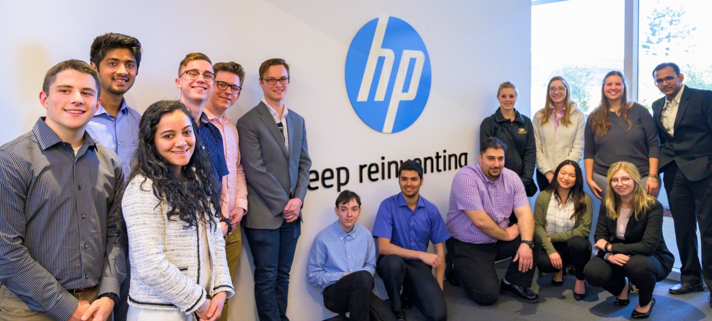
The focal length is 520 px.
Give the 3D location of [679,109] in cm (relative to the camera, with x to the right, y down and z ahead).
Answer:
(236, -37, 381)

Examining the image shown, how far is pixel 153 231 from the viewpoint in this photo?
69.3 inches

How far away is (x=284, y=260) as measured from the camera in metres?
3.14

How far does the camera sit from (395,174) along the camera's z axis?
12.9ft

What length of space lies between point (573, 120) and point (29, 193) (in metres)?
3.99

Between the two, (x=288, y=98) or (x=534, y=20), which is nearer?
(x=288, y=98)

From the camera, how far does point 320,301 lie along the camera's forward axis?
350cm

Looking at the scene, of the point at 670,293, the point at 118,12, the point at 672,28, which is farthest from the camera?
the point at 672,28

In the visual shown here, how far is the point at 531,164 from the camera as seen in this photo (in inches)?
174

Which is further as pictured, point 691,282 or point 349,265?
point 691,282

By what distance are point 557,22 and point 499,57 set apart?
3.90 ft

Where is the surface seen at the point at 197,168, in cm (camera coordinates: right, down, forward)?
(-60, 3, 197)

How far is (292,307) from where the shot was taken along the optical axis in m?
3.38

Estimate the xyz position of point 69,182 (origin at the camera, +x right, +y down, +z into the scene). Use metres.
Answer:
(-0.97, 0.07, 1.77)

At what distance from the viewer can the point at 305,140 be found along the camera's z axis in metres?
3.21

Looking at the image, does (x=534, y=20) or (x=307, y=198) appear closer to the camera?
(x=307, y=198)

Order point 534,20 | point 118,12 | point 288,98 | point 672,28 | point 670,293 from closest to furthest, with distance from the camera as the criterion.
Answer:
point 118,12
point 288,98
point 670,293
point 672,28
point 534,20

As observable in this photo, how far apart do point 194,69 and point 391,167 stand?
1828mm

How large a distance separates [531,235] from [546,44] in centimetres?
257

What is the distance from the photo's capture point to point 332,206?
351 cm

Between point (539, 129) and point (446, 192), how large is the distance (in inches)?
40.0

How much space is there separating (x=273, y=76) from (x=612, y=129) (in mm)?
2735

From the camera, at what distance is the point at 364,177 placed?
12.2 feet
